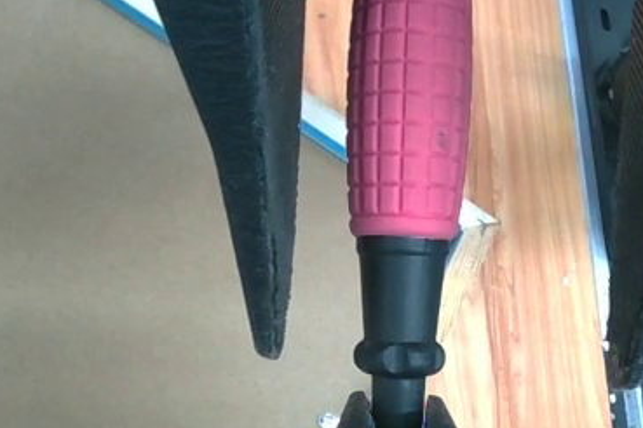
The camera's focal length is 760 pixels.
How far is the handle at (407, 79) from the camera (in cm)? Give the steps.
True size ≈ 2.0 cm
Opposite edges: (348, 78), (470, 82)
Size in the image = √((470 − 348)² + (82 − 78)²) = 122 px
Distance from the camera = focal length × true size / size in the image = 760 × 2.0 / 122 = 12.5 cm
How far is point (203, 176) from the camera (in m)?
0.34
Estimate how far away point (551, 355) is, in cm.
39.5
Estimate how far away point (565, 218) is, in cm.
42.1
